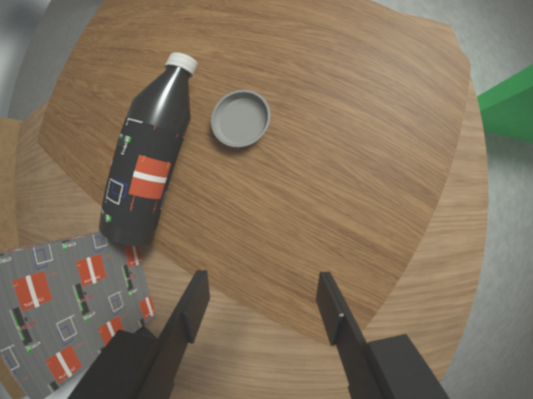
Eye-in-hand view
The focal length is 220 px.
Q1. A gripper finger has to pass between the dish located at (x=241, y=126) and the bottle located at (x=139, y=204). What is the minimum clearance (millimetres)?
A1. 19

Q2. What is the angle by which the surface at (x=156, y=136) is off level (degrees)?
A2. 49

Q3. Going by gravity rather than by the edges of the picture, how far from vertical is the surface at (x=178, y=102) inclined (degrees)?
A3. 21

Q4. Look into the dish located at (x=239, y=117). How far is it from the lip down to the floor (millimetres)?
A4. 8

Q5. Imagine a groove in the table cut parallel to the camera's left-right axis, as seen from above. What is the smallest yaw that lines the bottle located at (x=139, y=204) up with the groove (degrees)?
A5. 69

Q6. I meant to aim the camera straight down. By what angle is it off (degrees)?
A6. 10

